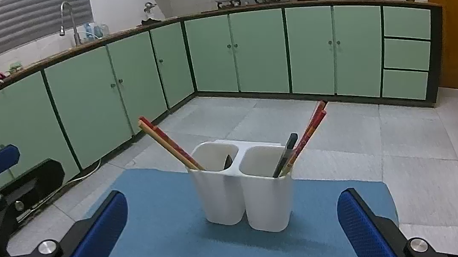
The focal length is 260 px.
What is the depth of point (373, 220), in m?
0.079
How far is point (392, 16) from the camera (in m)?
1.463
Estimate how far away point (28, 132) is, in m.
1.121
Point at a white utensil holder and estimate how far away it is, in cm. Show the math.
Pixel: (247, 186)
Endpoints: (193, 181), (292, 189)
Span in the image = √((292 - 193)² + (189 - 181)²) = 99 px
Real span ≈ 14.0 cm
Distance from the camera = focal length × real span / span in the image = 260 × 14.0 / 99 = 36.8 cm
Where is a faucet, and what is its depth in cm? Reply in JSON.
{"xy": [77, 39], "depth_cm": 172.3}
